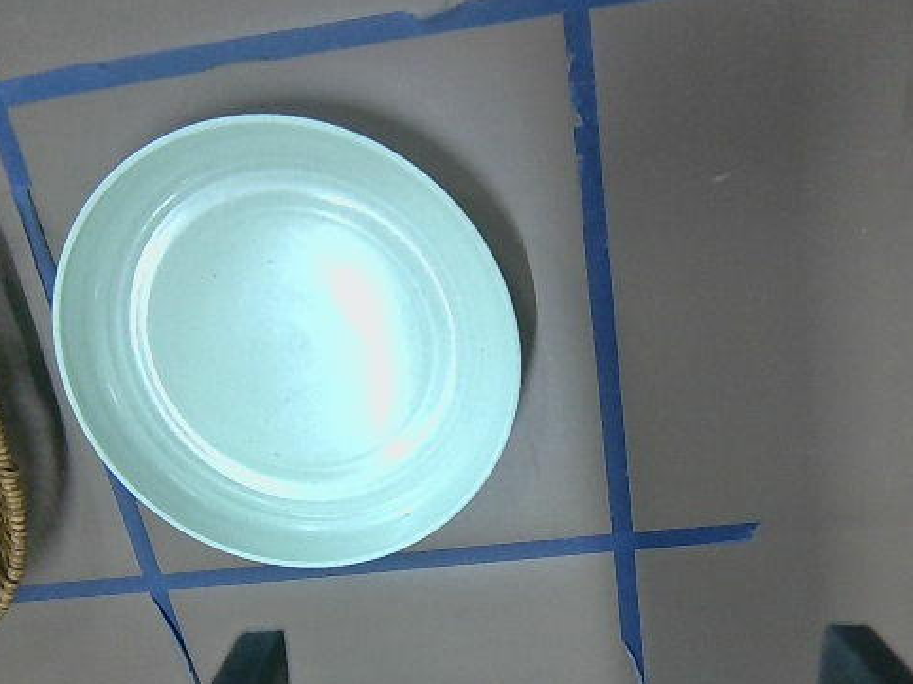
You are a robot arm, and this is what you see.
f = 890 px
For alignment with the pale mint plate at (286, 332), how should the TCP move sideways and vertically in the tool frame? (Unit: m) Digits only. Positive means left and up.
(0.104, 0.035)
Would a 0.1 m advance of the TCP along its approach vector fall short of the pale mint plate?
yes
